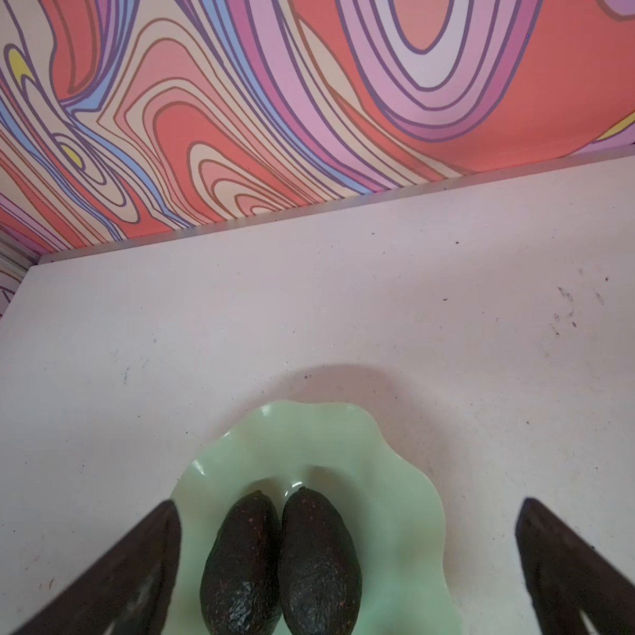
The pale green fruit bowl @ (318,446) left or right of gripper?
left
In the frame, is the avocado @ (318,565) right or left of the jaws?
left
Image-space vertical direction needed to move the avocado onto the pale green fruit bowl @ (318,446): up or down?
up
